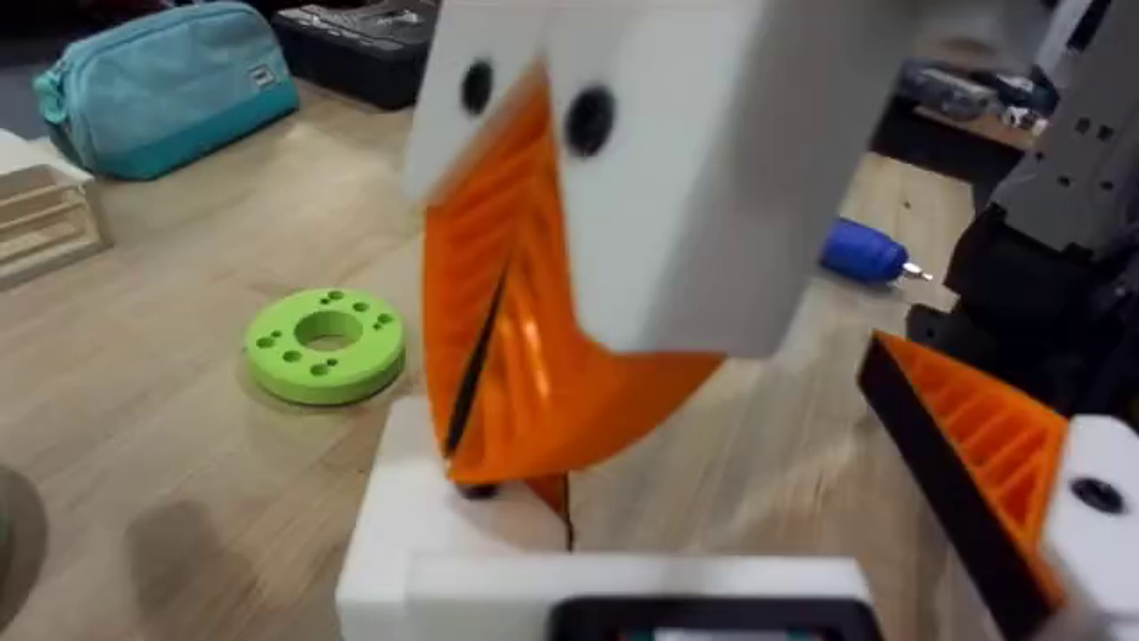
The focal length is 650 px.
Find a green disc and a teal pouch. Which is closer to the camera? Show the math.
Green disc: at (326, 335), depth: about 40.6 cm
Teal pouch: at (171, 82), depth: about 52.2 cm
Compare the depths: 40.6 < 52.2
Closer to the camera: green disc
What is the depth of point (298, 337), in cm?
38.6
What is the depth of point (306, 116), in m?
0.656
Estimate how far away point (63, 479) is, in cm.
30.3
